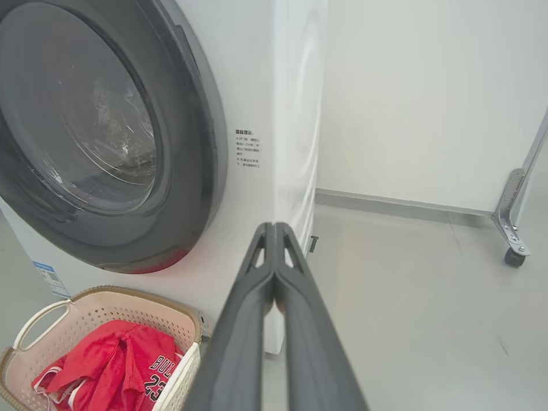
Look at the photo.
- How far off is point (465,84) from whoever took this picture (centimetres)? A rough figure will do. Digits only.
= 82
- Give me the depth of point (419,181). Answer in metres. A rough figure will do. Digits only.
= 0.97
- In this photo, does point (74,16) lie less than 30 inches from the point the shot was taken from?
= Yes.
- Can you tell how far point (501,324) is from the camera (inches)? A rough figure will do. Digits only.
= 25
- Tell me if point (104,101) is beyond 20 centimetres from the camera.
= Yes.
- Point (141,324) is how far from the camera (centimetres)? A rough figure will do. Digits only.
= 51
